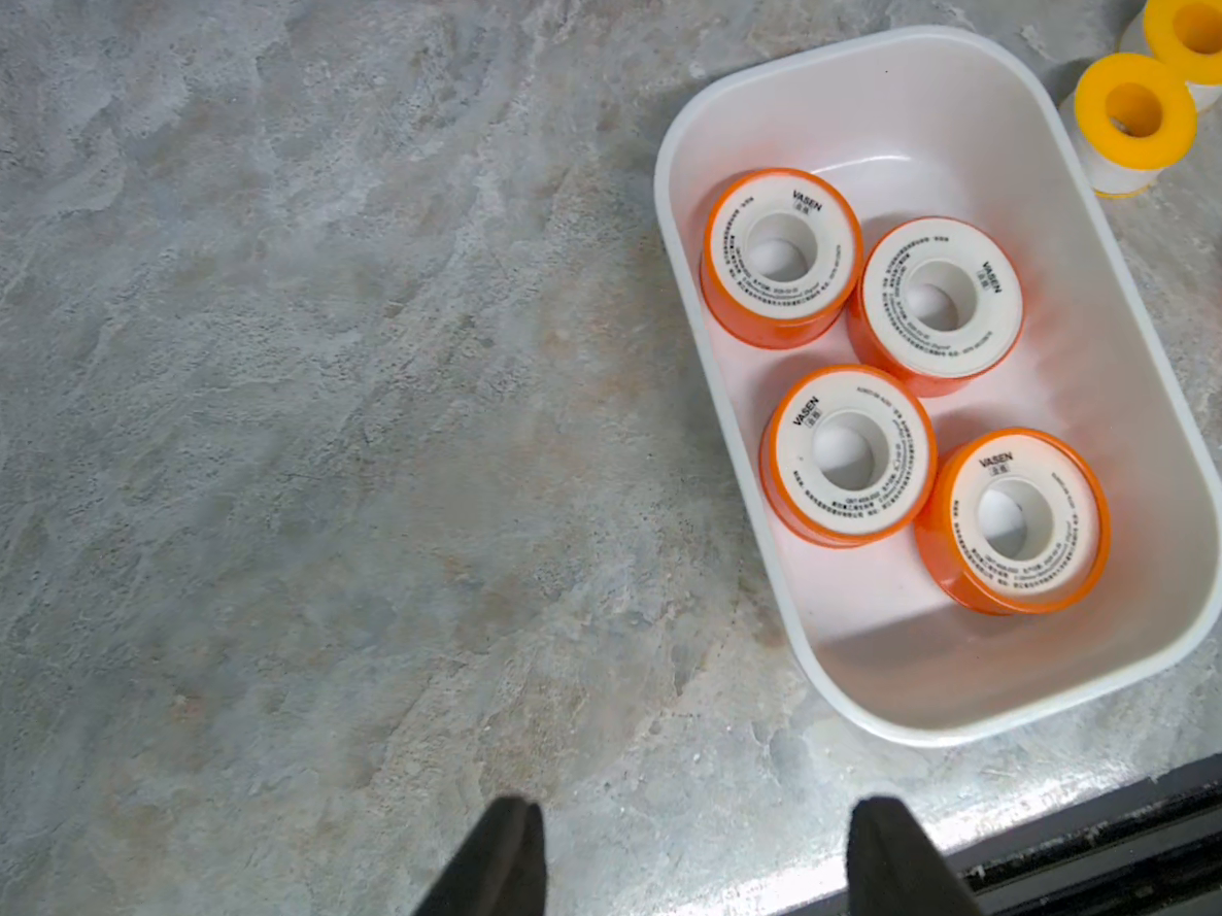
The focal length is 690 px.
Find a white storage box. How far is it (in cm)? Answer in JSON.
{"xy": [918, 113], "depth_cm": 31.2}
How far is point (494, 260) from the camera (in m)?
0.32
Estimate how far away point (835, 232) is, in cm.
30.3
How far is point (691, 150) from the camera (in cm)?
28.3
